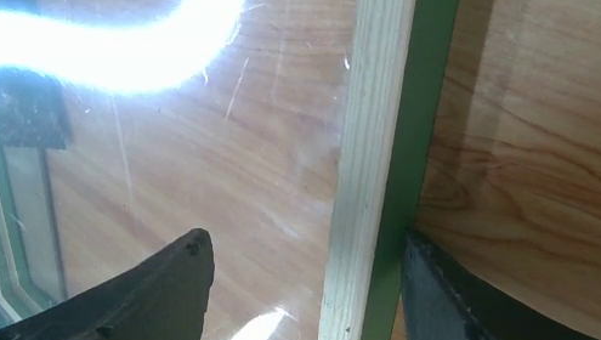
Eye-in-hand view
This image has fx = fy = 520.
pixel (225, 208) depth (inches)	8
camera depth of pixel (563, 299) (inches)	5
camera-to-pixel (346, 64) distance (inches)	6
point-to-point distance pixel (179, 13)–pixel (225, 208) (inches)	3
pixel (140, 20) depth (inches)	9
